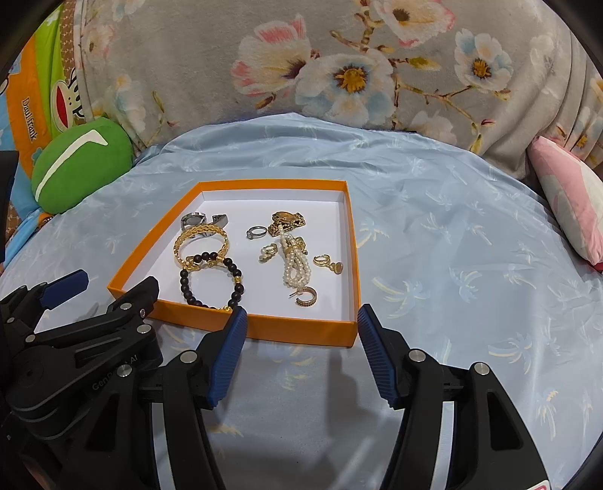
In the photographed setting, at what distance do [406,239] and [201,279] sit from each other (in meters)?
0.212

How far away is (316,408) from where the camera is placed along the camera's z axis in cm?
11.8

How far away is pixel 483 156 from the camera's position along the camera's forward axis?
413mm

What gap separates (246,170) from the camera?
401mm

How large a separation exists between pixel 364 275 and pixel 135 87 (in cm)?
69.6

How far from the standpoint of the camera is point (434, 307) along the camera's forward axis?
170 millimetres

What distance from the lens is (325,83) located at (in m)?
0.399

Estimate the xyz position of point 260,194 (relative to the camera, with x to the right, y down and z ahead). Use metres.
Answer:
(-0.058, -0.080, 0.306)

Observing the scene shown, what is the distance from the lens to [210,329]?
157 millimetres

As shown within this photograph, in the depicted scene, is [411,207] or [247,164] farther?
[247,164]

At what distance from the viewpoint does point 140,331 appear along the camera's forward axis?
0.269 ft

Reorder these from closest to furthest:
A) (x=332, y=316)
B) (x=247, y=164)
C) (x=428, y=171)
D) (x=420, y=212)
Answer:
(x=332, y=316)
(x=420, y=212)
(x=428, y=171)
(x=247, y=164)

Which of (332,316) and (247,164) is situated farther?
(247,164)

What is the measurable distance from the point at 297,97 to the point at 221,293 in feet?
1.502

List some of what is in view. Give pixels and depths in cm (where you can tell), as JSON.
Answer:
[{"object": "pink pillow", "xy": [568, 196]}, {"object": "dark beaded bracelet", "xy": [211, 281]}, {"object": "small gold hoop earring", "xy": [306, 296]}, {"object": "gold bangle", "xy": [201, 245]}, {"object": "silver ring", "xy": [257, 232]}, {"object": "orange box", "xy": [301, 330], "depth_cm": 14.0}]

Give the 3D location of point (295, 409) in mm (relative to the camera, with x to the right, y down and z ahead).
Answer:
(-5, 94, 118)

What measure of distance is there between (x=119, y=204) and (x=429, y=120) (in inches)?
27.23

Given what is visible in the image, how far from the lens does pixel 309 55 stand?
352 mm
